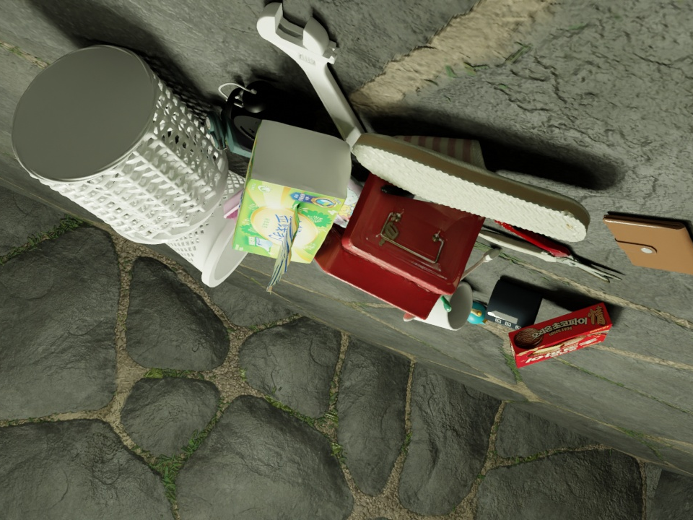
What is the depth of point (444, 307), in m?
1.205
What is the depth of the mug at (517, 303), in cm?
111.6
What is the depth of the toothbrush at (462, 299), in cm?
92.8
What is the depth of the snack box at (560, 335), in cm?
107.0
